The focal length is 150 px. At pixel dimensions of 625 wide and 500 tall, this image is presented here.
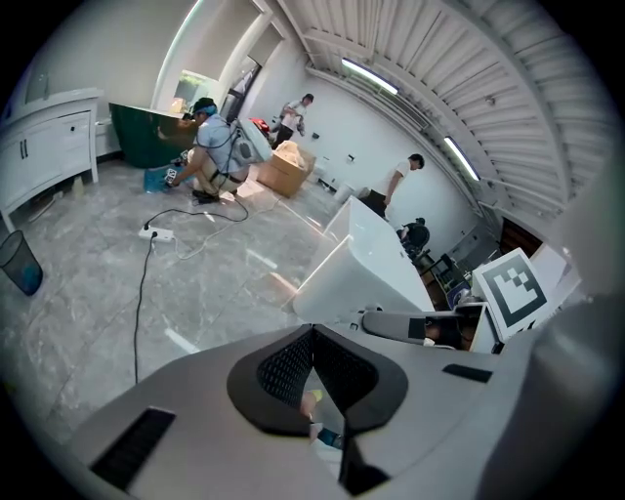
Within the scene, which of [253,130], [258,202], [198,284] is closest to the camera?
[198,284]

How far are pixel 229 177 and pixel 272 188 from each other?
999 millimetres

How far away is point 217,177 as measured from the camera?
1.015m

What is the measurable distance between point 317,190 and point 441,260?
3.208 meters

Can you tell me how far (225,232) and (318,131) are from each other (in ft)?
12.776

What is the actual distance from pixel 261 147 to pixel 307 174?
130.1 cm

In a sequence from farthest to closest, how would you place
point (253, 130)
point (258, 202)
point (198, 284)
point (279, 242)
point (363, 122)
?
point (363, 122) > point (258, 202) > point (279, 242) > point (253, 130) > point (198, 284)

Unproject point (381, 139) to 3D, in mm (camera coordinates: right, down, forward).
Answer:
(1767, -2869, 2993)

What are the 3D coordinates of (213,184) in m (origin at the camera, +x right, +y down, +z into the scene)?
(-0.834, -0.578, 1.052)

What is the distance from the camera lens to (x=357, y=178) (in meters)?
3.683

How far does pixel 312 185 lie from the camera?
3398 millimetres

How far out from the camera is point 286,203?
75.96 inches

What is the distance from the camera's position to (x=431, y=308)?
732 mm

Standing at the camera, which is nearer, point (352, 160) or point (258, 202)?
point (258, 202)

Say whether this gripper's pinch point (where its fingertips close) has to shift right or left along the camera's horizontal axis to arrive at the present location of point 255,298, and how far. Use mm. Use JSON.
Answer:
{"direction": "left", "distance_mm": 347}

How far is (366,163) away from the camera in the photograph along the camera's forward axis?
3420mm

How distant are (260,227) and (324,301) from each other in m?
0.914

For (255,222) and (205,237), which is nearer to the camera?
(205,237)

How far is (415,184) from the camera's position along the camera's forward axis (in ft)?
10.763

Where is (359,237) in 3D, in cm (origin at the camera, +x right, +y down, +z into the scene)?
(27.3, -8.0, 80.9)

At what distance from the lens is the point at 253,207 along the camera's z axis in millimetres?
1457

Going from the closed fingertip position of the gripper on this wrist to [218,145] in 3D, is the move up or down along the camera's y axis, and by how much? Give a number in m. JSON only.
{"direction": "up", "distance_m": 0.842}

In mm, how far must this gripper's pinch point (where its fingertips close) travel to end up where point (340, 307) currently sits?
695

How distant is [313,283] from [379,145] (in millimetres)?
4057

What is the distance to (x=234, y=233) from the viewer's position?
1.085 metres

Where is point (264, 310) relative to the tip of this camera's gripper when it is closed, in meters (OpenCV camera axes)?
(-0.288, 0.290, 0.703)

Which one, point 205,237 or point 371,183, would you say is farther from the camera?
point 371,183
